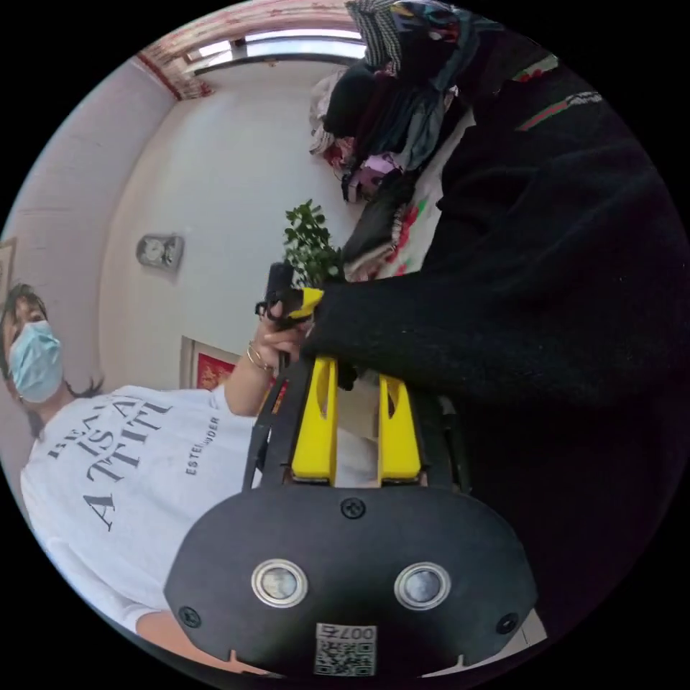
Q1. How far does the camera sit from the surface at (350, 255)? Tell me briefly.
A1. 73.3 cm from the camera.

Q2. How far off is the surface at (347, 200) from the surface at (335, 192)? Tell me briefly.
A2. Estimated: 12.7 cm.

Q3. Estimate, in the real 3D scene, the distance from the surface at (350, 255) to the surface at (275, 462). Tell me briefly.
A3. Looks like 78.7 cm.

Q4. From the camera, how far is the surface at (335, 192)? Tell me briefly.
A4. I'd estimate 127.9 cm.

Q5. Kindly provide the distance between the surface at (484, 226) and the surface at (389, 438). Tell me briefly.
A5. 31.2 cm or so.

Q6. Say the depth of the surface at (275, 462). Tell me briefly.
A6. 6.1 cm.

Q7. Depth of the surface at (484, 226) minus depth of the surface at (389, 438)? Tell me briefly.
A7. The surface at (484, 226) sits 14.4 cm further back.

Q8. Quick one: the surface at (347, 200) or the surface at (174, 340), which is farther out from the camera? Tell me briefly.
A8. The surface at (174, 340), it's more distant.

